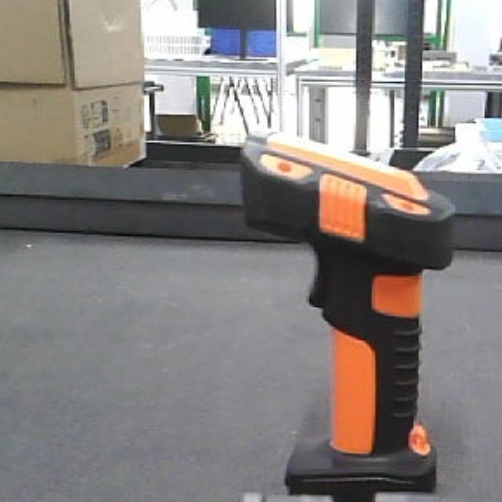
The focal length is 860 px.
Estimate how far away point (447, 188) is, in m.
0.95
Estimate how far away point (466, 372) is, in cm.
62.7
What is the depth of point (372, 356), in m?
0.42
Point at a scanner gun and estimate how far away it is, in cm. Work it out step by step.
Position in the image: (362, 311)
Opposite edges: (348, 153), (348, 480)
Size in pixels = 480 - 153 = 327 px
Physical size: about 16.2 cm
Distance from the camera = focal length * physical size / size in pixels = 860 * 16.2 / 327 = 42.6 cm
